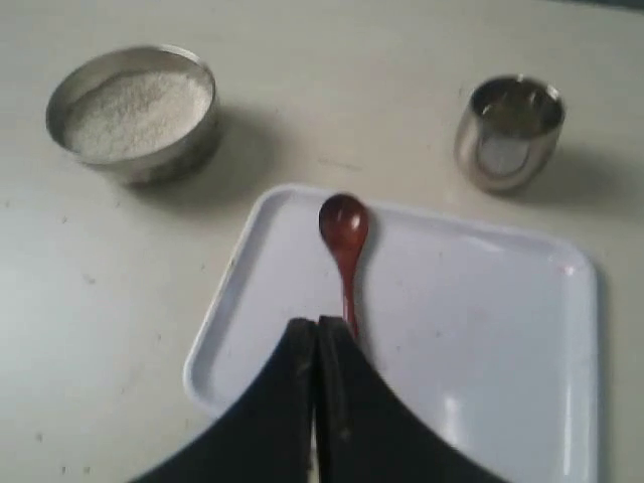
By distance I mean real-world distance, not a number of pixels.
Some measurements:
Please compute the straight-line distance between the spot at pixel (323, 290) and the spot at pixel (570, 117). 275 millimetres
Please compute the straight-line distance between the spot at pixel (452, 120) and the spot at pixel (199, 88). 227 millimetres
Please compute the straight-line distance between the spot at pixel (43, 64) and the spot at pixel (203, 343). 382 millimetres
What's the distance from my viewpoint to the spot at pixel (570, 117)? 446 millimetres
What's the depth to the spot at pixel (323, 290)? 368 millimetres
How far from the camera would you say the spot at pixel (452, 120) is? 453 millimetres
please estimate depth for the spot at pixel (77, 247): 407 millimetres
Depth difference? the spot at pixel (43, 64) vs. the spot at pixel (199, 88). 105 millimetres
